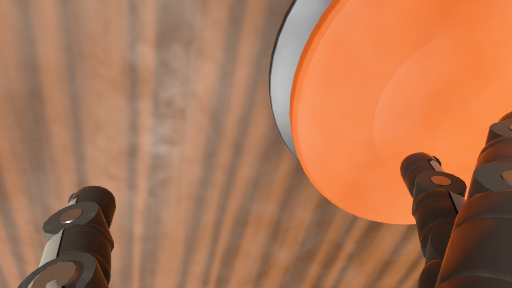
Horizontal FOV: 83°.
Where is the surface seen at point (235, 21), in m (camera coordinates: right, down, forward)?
(-0.018, -0.106, 0.249)

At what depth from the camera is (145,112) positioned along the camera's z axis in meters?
0.289

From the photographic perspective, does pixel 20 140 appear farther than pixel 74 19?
Yes

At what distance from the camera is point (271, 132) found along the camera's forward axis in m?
0.305

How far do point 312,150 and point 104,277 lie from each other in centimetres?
16.4

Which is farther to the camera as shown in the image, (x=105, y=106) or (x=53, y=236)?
(x=105, y=106)

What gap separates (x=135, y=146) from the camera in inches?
12.13

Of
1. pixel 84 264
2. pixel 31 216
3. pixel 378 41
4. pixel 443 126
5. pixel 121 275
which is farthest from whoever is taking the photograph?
pixel 121 275

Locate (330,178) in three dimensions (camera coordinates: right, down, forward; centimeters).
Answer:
(6.1, 2.8, 23.6)

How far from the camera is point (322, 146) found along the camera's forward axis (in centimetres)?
22.0

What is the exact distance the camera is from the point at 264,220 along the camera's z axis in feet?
1.207

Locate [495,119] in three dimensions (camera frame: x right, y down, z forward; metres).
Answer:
(0.169, -0.017, 0.203)

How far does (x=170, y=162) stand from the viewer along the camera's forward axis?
320 millimetres

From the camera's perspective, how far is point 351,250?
0.401 meters

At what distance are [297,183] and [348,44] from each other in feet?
0.629

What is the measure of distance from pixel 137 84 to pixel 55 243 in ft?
0.670

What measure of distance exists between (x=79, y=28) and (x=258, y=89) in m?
0.165

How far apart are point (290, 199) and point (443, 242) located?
274mm

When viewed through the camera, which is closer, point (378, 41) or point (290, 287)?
point (378, 41)

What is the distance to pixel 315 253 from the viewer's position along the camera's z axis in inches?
15.84

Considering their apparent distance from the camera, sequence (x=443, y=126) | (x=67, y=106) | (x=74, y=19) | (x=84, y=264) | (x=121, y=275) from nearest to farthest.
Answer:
(x=84, y=264), (x=443, y=126), (x=74, y=19), (x=67, y=106), (x=121, y=275)

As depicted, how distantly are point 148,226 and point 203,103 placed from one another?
18.7 centimetres

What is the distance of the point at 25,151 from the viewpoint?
0.307m
